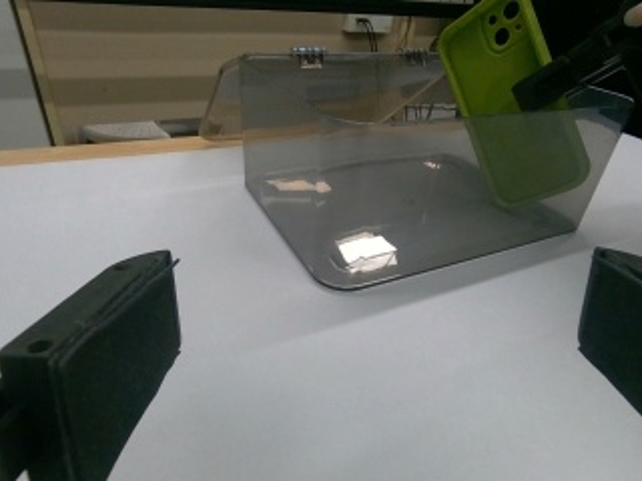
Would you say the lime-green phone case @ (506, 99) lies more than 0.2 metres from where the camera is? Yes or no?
yes
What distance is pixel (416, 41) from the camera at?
Approximately 154.1 centimetres.
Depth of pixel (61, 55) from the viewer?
Approximately 115.1 centimetres.
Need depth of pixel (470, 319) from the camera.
23.4 centimetres from the camera.
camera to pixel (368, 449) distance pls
Maybe 16.7 centimetres.
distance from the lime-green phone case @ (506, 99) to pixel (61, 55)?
approx 122.7 centimetres
